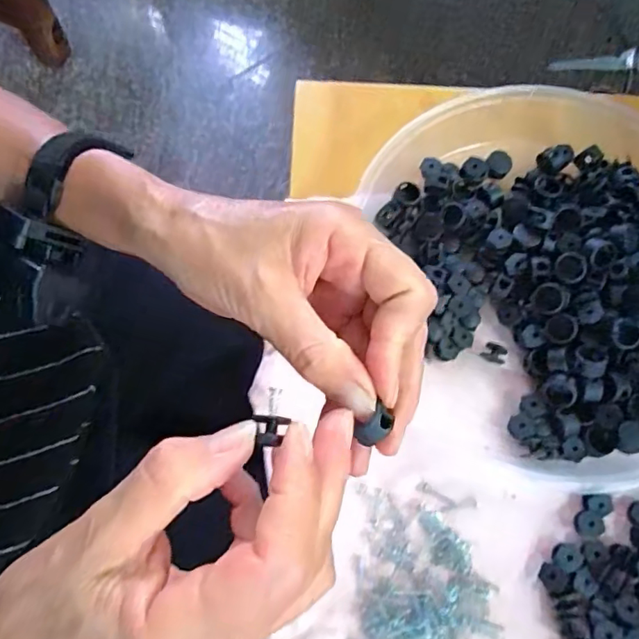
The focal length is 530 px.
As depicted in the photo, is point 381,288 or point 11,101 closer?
point 381,288

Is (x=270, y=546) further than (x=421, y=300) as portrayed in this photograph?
No

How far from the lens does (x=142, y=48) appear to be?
104.2 cm

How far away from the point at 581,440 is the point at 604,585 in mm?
72

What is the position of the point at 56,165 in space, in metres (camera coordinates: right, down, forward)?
(-0.130, -0.076, 0.265)

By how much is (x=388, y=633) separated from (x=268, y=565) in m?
0.143

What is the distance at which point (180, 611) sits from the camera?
0.506 feet

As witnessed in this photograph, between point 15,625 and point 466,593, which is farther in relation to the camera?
point 466,593

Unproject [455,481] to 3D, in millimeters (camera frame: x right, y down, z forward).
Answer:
(75, 90, 295)

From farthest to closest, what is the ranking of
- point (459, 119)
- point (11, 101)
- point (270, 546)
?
point (459, 119)
point (11, 101)
point (270, 546)

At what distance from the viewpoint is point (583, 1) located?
111.3 cm

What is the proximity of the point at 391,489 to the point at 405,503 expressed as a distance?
0.034 ft

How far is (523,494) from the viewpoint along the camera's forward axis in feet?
0.963

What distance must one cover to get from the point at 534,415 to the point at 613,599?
96 mm

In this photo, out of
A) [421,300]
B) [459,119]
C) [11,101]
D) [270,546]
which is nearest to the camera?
[270,546]

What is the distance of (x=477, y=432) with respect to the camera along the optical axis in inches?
12.00

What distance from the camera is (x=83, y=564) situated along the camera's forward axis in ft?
0.550

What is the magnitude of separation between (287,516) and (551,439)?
190mm

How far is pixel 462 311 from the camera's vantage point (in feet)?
1.034

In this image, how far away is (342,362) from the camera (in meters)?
0.196

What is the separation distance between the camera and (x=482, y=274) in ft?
1.074

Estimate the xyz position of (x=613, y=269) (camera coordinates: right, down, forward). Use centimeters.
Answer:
(16.8, -2.9, 30.4)
